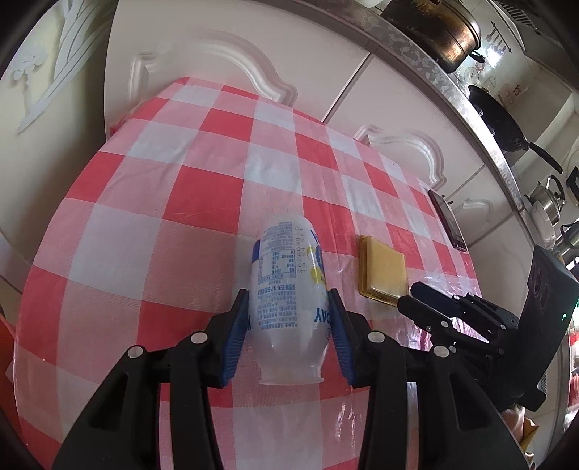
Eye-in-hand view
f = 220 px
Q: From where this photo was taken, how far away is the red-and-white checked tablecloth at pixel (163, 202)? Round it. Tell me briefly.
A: About 14 centimetres.
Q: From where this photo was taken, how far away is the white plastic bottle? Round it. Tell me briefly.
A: About 10 centimetres.
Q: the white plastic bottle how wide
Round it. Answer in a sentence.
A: That'd be about 4 centimetres.
